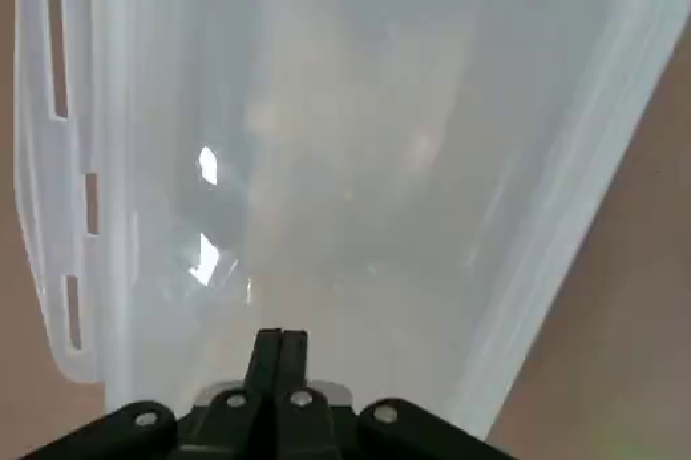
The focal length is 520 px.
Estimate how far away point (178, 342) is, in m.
0.280
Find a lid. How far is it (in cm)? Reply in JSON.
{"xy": [379, 65], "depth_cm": 23.3}
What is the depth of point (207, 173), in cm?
25.2
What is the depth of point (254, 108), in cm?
24.1
